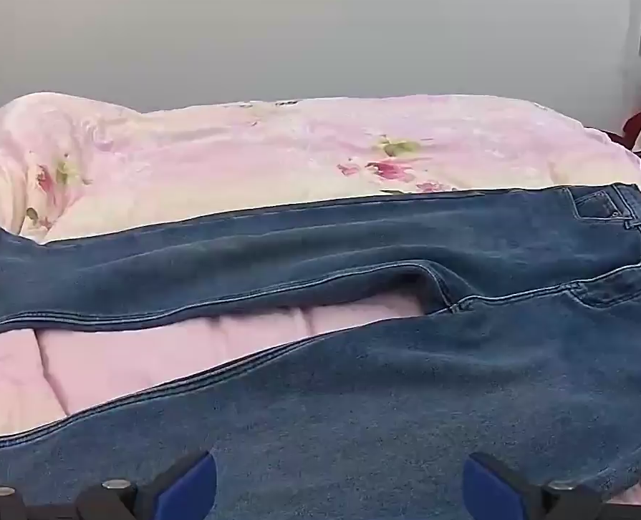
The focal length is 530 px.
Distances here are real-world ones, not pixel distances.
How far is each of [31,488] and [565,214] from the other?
2.108ft

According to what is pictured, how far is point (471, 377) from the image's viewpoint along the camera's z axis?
16.38 inches

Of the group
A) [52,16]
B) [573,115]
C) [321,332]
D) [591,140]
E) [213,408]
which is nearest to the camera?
[213,408]

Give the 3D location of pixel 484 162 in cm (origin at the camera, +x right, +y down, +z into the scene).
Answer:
(25.1, -15.6, 79.5)

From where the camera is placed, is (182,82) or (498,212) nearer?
(498,212)

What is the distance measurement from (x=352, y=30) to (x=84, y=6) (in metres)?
1.044

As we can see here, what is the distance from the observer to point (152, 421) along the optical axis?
1.287 feet

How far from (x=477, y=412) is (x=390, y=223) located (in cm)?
28.0

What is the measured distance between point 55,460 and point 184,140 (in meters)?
0.672

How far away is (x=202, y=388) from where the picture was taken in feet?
1.393

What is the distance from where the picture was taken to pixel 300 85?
198.7 cm

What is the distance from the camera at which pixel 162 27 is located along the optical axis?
6.088ft

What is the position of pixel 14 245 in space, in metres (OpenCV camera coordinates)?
(-0.401, -0.030, 0.624)

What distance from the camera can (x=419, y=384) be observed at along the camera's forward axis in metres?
0.420

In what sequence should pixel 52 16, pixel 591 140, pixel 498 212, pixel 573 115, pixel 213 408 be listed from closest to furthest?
pixel 213 408 < pixel 498 212 < pixel 591 140 < pixel 52 16 < pixel 573 115

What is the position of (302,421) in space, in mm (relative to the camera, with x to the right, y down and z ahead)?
(-14, 124, 399)

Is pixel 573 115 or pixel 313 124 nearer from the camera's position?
pixel 313 124

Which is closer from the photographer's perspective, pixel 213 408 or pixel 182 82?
pixel 213 408

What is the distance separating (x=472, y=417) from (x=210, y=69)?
1.863m

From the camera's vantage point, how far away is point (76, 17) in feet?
5.939

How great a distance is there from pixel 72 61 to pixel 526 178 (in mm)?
1871

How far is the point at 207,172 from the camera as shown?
0.811m

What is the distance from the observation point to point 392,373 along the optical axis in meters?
0.425
